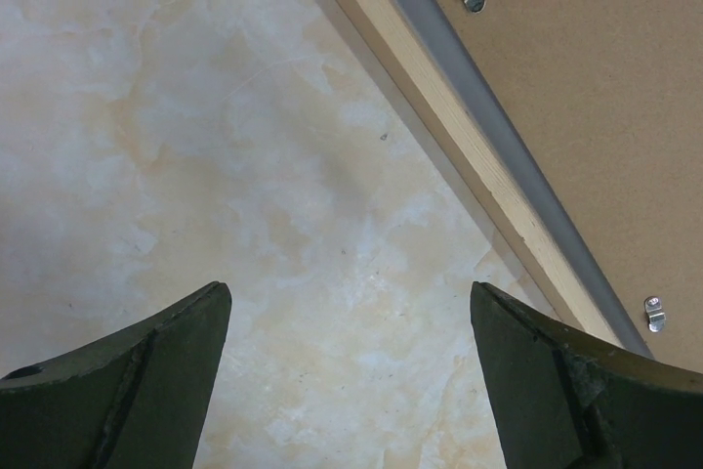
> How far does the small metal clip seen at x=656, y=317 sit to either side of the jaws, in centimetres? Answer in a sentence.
To be in line with the small metal clip seen at x=656, y=317, the fingertips should slide 19.4 cm right.
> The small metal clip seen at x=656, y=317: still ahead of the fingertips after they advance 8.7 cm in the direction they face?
no
